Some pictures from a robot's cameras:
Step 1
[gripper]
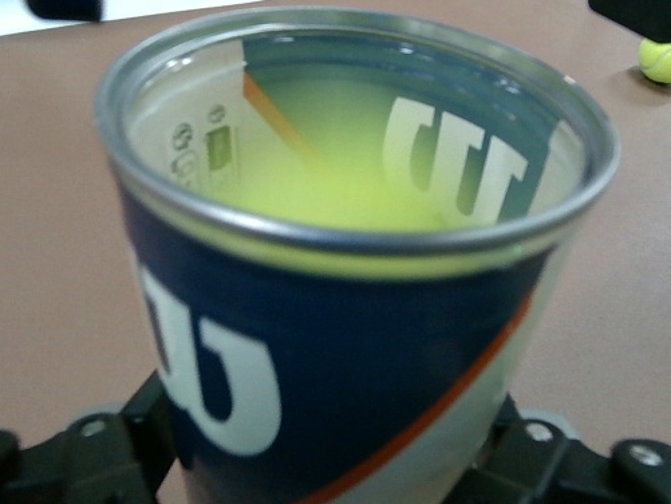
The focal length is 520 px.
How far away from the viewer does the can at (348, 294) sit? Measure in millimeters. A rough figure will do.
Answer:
Approximately 70 mm
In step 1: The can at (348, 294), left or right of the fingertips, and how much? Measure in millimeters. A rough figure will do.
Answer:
8 mm right
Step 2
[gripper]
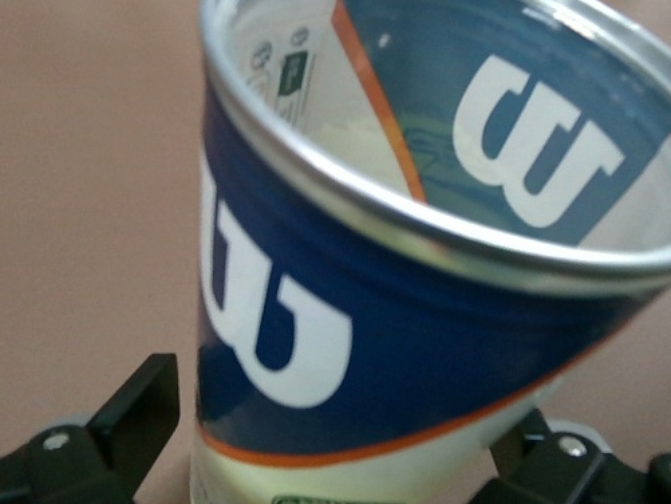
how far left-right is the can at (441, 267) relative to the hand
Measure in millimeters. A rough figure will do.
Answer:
20 mm right
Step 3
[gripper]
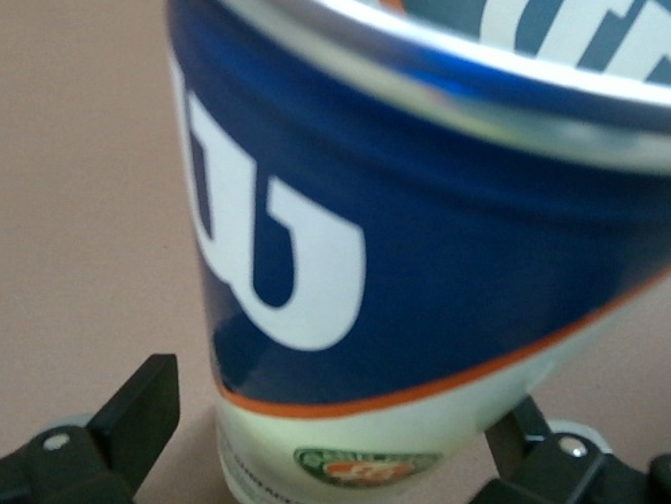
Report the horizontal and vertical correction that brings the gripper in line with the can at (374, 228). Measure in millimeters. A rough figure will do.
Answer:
12 mm right, 65 mm up
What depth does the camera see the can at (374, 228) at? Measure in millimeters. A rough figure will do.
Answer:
Approximately 71 mm
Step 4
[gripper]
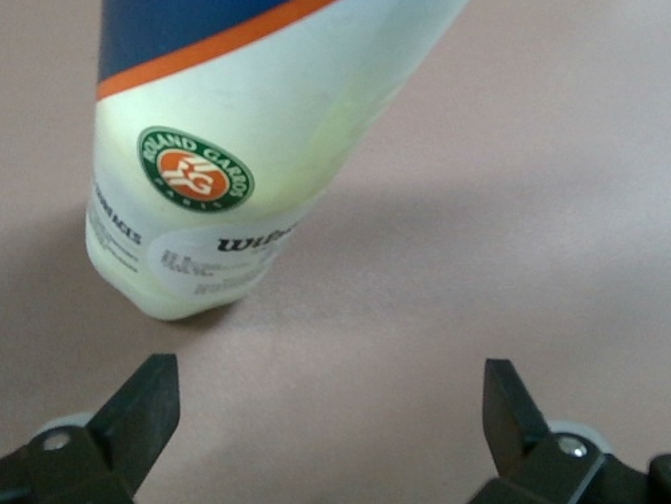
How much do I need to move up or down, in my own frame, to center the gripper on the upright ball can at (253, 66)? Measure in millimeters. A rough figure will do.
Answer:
91 mm up
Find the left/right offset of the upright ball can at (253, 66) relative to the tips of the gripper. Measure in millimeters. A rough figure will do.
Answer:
10 mm left
